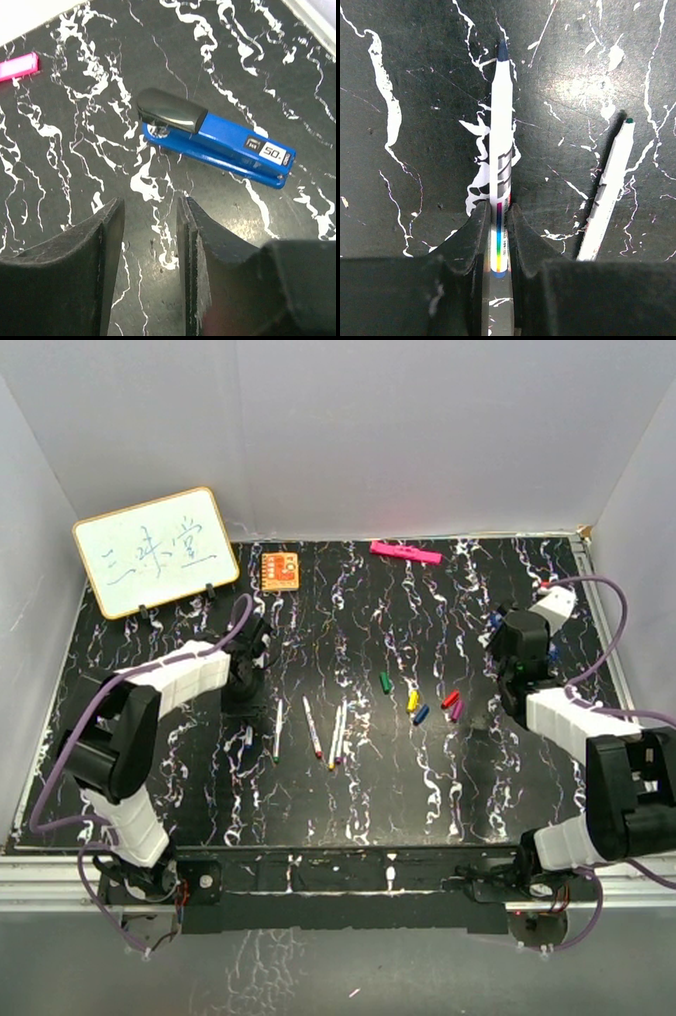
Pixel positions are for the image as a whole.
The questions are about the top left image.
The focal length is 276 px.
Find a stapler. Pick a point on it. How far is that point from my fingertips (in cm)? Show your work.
Where the fingertips would meet: pixel (149, 201), depth ≈ 14.9 cm
Stapler: pixel (220, 143), depth ≈ 23.3 cm
Forward = object depth - fingertip depth = 23.3 - 14.9 = 8.4 cm
Right of the fingertips ≈ 5.5 cm
Down from the fingertips ≈ -3.9 cm
Total distance = sqrt(forward^2 + right^2 + down^2) = sqrt(8.4^2 + 5.5^2 + (-3.9)^2) = 10.8 cm
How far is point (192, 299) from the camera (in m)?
0.078
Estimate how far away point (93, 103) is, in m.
0.325
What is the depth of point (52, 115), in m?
0.331
